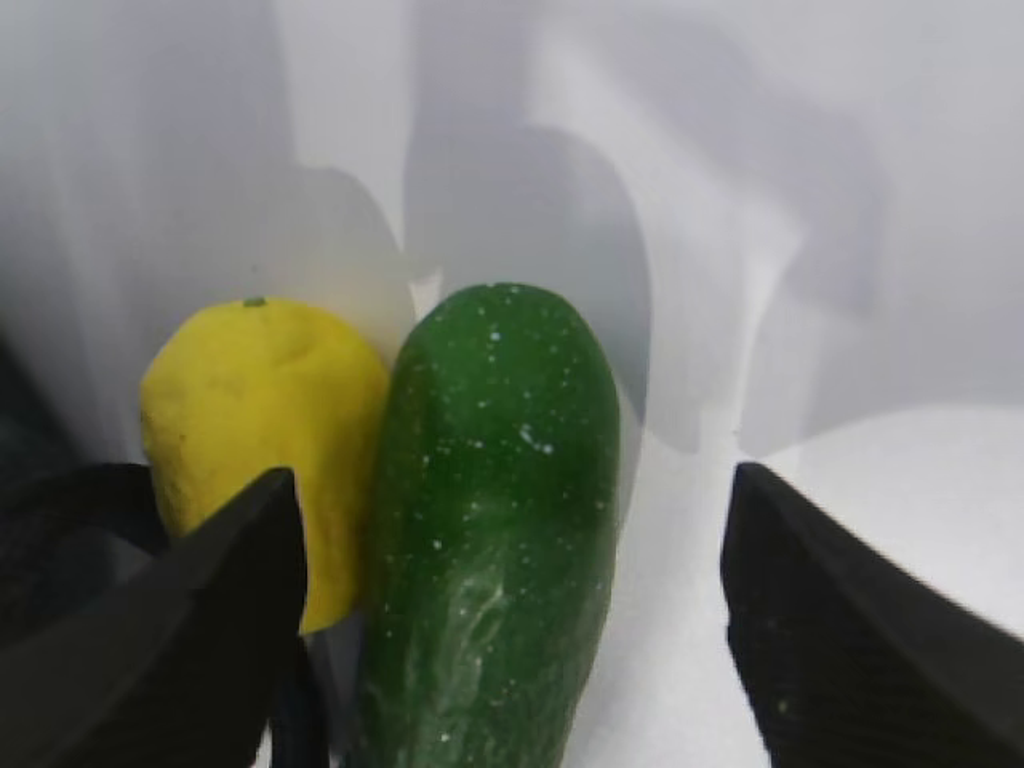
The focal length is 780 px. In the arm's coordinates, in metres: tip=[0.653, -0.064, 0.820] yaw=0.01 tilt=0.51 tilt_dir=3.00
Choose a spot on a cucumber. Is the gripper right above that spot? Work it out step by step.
Cucumber: pixel (492, 528)
Going straight down, the gripper lands at: (508, 519)
Offset right in the picture ≈ -0.002 m
Offset up in the picture ≈ -0.002 m
Picture right, in the arm's axes = (cos(yaw), sin(yaw)) = (cos(0.01), sin(0.01)) = (1.000, 0.010)
Picture up, in the arm's axes = (-sin(yaw), cos(yaw)) = (-0.010, 1.000)
Move = offset right * picture right + offset up * picture up = -0.002 * (1.000, 0.010) + (-0.002) * (-0.010, 1.000) = (-0.002, -0.002) m
Target = tip + move = (0.653, -0.064) + (-0.002, -0.002) = (0.651, -0.066) m
Length of the move = sqrt((-0.002)^2 + (-0.002)^2) = 0.003 m
Lined up (within 0.02 m)? 0.003 < 0.02, so yes
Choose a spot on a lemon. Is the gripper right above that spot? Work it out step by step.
Lemon: pixel (261, 384)
Going straight down, the gripper lands at: (508, 519)
Offset right in the picture ≈ -0.050 m
Offset up in the picture ≈ 0.012 m
Picture right, in the arm's axes = (cos(yaw), sin(yaw)) = (cos(0.01), sin(0.01)) = (1.000, 0.010)
Picture up, in the arm's axes = (-sin(yaw), cos(yaw)) = (-0.010, 1.000)
Move = offset right * picture right + offset up * picture up = -0.050 * (1.000, 0.010) + 0.012 * (-0.010, 1.000) = (-0.050, 0.011) m
Target = tip + move = (0.653, -0.064) + (-0.050, 0.011) = (0.603, -0.053) m
Length of the move = sqrt((-0.050)^2 + 0.011^2) = 0.051 m
Lined up (within 0.02 m)? 0.051 >= 0.02, so no
